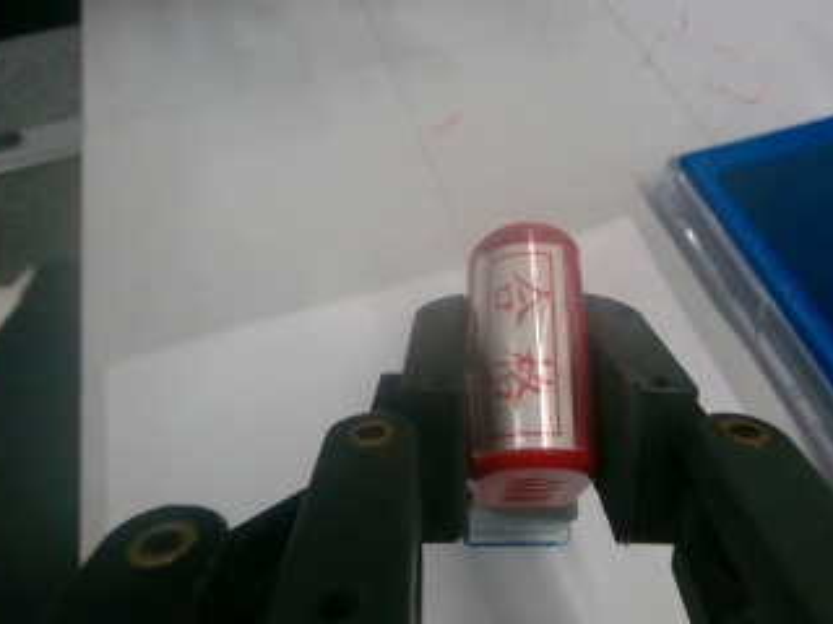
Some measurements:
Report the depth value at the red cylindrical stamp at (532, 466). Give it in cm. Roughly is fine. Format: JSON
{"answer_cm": 7}
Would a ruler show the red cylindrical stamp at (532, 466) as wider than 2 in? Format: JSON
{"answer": false}
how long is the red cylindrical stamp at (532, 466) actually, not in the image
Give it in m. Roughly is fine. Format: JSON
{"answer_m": 0.04}
